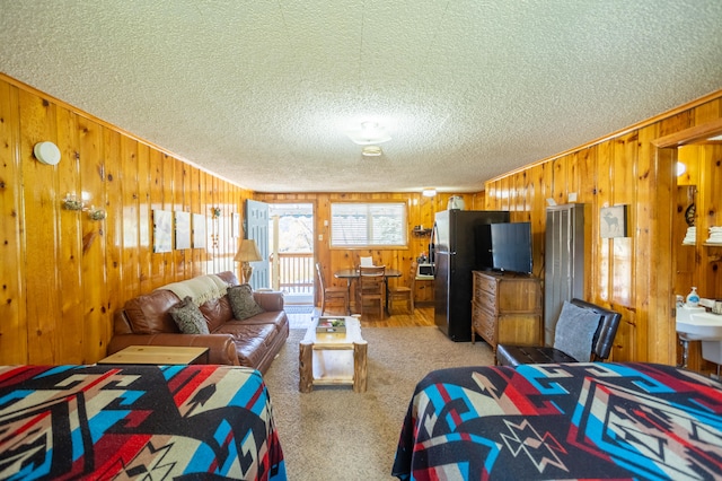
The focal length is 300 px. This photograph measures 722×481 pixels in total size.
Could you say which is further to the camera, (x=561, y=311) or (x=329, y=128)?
(x=561, y=311)

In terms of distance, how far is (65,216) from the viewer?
2049mm

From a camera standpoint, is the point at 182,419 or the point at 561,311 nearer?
the point at 182,419

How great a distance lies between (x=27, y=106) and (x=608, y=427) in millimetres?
3315

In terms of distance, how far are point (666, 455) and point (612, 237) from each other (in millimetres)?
2120

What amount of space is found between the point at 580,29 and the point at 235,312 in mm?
3698

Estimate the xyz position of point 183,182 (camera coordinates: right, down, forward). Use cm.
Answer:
(-204, -67, 346)

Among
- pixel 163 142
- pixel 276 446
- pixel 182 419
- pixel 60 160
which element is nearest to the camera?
pixel 182 419

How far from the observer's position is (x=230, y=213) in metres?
4.83

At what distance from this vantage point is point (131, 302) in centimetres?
244

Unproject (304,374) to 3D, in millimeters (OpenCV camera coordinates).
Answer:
(-497, 1166, 2635)

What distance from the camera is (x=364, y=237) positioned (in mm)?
6227

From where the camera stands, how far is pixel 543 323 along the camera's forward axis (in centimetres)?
338

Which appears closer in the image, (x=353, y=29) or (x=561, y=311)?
(x=353, y=29)

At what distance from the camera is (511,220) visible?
13.7 ft

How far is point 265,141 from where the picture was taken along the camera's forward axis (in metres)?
2.75

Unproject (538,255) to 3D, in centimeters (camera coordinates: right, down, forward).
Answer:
(211, 18, 360)

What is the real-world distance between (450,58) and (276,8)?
816 mm

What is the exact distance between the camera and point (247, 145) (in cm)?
286

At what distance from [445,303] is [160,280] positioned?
3.41m

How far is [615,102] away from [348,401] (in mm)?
2882

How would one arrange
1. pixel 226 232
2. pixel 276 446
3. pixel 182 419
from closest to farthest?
pixel 182 419 < pixel 276 446 < pixel 226 232

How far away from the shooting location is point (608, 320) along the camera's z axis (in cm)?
224
